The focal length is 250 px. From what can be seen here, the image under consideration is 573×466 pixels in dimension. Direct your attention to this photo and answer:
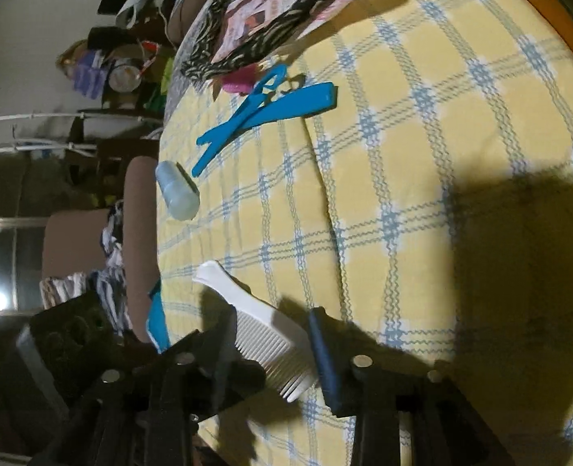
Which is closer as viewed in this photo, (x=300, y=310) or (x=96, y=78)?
(x=300, y=310)

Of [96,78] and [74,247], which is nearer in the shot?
[74,247]

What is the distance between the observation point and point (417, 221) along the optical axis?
93 mm

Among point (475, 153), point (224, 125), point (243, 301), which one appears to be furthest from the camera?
point (224, 125)

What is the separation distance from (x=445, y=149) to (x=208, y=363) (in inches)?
4.71

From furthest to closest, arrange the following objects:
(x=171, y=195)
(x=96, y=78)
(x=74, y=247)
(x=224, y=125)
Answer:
(x=96, y=78)
(x=74, y=247)
(x=171, y=195)
(x=224, y=125)

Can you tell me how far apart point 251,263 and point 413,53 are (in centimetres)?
16.8

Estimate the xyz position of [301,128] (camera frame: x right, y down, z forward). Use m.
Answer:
(0.009, -0.064, 0.144)

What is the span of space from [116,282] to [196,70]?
0.825 metres

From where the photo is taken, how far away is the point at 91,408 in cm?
4.4

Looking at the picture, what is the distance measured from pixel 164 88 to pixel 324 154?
4.655 feet

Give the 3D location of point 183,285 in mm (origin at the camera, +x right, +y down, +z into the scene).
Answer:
(-130, 66, 295)

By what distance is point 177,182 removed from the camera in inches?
10.15

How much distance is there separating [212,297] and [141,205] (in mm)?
746

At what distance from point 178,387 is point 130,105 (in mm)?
2018

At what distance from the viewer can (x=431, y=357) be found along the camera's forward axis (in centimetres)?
8.2

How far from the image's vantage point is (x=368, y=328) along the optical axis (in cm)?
10.8

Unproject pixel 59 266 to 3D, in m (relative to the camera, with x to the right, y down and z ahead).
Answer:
(-1.113, 0.151, 0.852)

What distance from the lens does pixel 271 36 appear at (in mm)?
129

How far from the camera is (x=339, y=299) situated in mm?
121

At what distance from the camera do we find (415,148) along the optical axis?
9.3cm

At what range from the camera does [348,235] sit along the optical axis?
0.119 meters

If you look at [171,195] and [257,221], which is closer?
[257,221]
